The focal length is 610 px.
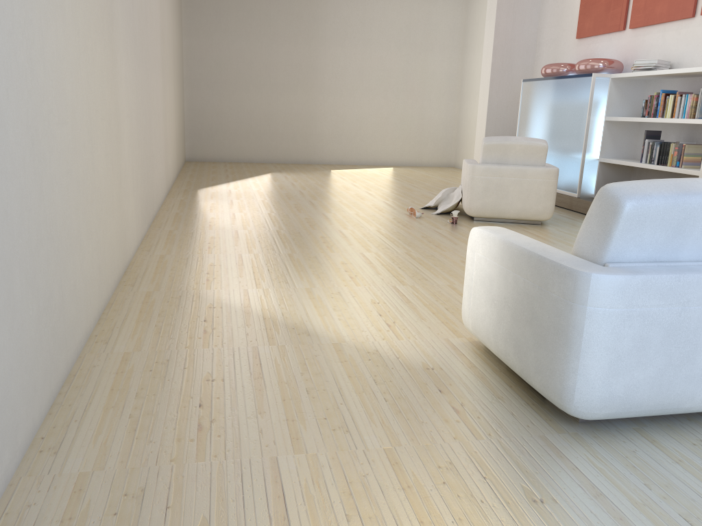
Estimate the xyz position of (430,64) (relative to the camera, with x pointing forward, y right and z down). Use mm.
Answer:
(12031, 1580, -3941)

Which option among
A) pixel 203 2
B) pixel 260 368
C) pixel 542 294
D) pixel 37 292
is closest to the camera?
pixel 37 292

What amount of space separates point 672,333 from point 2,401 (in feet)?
6.65

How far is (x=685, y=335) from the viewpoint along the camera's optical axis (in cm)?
200

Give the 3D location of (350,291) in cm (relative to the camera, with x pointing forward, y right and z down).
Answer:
(360, 0, 17)

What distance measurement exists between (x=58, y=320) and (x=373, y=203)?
203 inches

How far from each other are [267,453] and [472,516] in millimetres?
642

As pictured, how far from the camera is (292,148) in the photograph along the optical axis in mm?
11864

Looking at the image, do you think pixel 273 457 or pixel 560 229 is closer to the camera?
pixel 273 457

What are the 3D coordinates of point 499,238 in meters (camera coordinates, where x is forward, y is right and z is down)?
(2.44, 0.60, -0.10)

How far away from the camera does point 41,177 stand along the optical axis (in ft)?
6.64

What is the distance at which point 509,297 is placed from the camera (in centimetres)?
236

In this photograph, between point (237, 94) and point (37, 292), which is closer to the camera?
point (37, 292)

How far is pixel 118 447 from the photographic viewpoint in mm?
1871

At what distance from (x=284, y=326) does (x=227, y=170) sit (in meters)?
7.67

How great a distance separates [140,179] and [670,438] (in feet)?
12.8

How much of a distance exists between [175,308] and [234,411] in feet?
3.94

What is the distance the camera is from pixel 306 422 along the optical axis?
6.78 feet

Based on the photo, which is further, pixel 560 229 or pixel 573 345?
pixel 560 229

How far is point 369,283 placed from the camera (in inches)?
148

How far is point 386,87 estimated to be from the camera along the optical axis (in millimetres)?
11959

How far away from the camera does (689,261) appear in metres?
2.10

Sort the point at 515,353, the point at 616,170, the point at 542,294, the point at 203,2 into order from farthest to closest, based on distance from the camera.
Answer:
the point at 203,2 → the point at 616,170 → the point at 515,353 → the point at 542,294
